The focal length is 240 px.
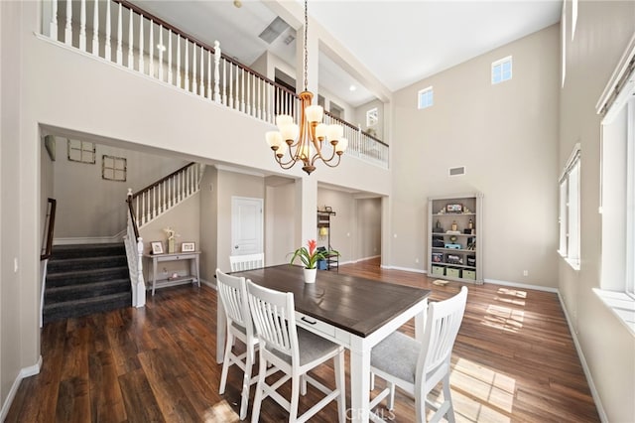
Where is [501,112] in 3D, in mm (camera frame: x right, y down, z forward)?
(4296, -2304, 5652)

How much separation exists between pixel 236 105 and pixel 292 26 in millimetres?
2216

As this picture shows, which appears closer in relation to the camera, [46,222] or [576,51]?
[576,51]

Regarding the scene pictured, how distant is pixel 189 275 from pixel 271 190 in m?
2.76

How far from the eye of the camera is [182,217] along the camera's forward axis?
5.46 m

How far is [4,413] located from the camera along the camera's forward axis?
1.75m

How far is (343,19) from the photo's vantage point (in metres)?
4.91

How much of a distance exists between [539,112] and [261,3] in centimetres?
602

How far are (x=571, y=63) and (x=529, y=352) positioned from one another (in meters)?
3.86

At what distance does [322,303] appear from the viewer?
5.74 feet

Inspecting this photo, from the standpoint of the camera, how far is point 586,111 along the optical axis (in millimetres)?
2426

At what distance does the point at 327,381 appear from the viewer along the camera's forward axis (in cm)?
217

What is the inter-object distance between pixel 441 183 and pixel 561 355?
184 inches

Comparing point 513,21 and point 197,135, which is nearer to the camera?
point 197,135

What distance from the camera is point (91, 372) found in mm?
2279

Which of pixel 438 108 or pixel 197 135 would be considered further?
pixel 438 108

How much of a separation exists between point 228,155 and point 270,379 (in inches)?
116

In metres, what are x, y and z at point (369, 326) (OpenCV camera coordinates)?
(0.30, 0.65, 1.38)

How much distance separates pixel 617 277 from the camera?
1753mm

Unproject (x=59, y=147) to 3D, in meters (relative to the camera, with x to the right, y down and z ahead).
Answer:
(-5.42, -1.34, 5.08)

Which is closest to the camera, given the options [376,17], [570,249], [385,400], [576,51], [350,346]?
[350,346]

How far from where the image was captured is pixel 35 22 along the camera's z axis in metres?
2.30

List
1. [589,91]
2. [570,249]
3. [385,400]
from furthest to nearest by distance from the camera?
[570,249] > [589,91] > [385,400]
